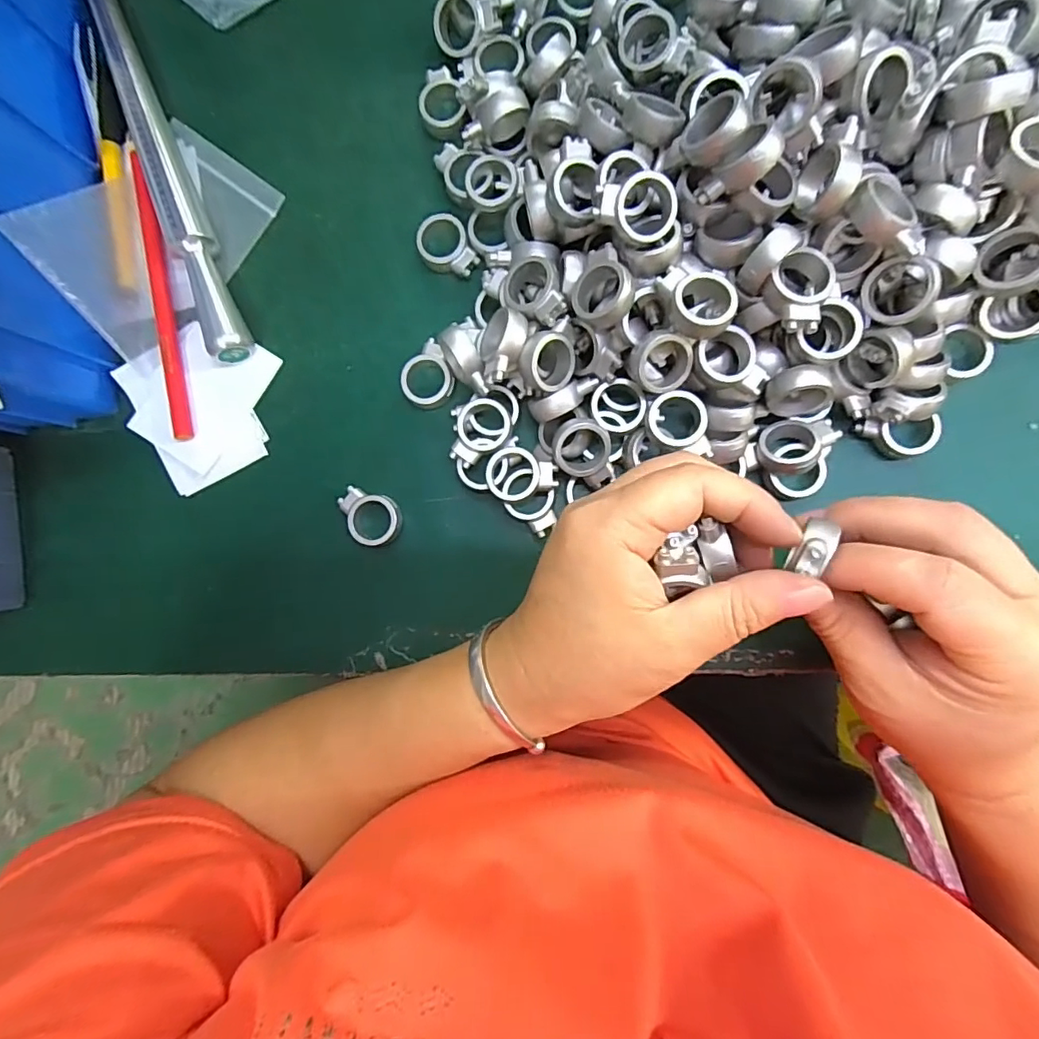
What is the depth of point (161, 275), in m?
0.271
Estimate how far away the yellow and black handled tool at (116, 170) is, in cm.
27.7
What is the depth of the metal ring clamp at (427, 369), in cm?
26.5
